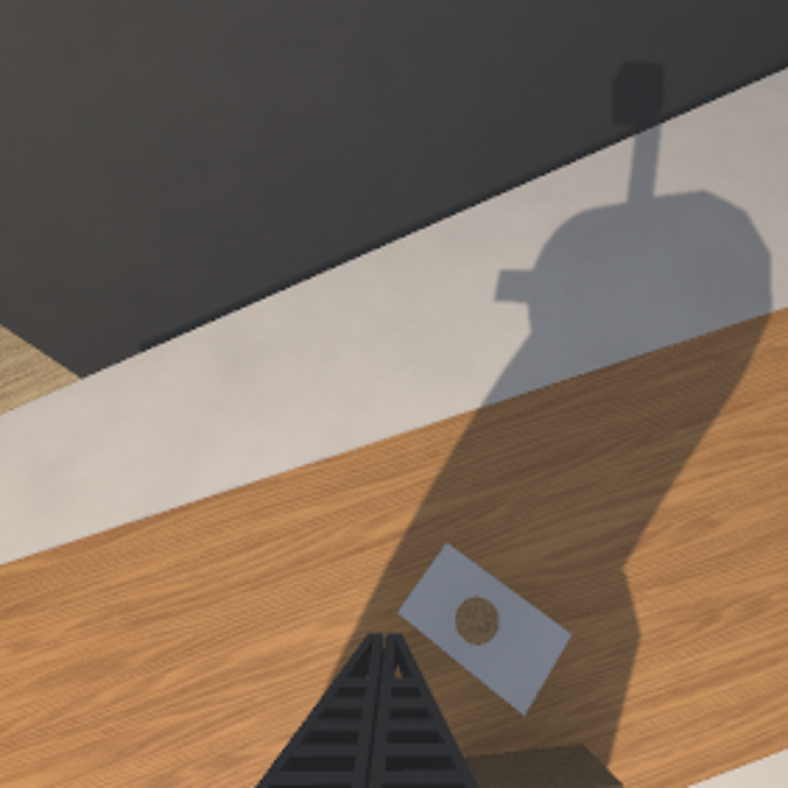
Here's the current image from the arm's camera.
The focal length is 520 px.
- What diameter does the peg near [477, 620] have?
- ~0.023 m.
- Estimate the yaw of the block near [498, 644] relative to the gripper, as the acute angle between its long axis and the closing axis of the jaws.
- ~37 deg.
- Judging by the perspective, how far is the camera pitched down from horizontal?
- ~62 deg.
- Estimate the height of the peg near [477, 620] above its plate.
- ~0.008 m.
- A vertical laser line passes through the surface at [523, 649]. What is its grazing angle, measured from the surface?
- ~90 deg.
